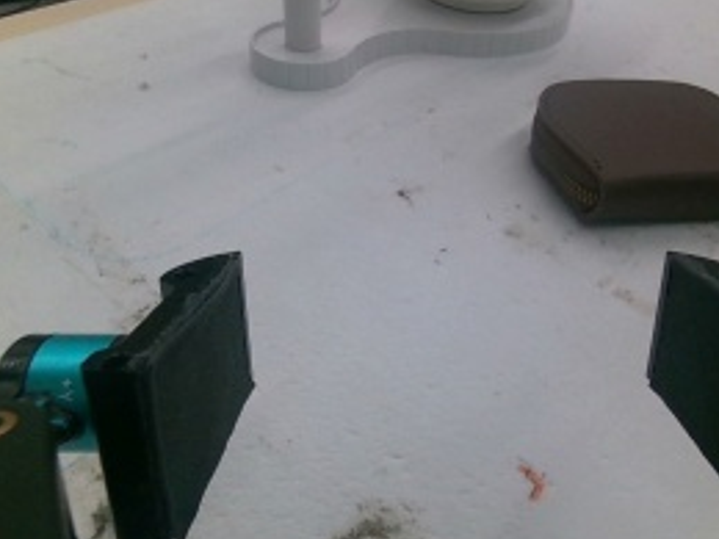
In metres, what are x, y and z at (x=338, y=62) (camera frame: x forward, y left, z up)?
(0.326, 0.011, 0.112)

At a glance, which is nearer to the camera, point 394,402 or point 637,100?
point 394,402

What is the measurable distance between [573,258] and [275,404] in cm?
13.5

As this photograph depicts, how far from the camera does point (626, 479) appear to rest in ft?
0.558

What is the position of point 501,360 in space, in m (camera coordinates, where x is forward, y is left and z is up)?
(0.200, -0.049, -0.031)

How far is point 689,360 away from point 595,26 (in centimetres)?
40.3

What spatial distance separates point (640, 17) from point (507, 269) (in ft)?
1.062

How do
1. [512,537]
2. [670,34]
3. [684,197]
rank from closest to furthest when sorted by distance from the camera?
1. [512,537]
2. [684,197]
3. [670,34]

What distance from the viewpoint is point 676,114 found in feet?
0.914

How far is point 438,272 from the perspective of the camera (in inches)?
9.05

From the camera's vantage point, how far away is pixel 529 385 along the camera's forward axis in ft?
0.634

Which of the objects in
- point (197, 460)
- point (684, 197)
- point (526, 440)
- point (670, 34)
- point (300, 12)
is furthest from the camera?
point (670, 34)

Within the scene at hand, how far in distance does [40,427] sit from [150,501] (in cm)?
1.6

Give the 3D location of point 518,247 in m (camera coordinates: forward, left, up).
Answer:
(0.243, -0.066, 0.009)

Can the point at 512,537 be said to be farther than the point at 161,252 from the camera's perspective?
No

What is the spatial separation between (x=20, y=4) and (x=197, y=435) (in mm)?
2054

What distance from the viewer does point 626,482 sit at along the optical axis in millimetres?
170

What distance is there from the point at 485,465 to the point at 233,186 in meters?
0.158

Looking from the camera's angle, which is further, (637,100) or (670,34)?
(670,34)

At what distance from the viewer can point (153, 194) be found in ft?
0.833

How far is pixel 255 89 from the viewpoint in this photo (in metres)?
0.324

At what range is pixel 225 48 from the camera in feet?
1.172

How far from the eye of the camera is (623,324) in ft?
0.707
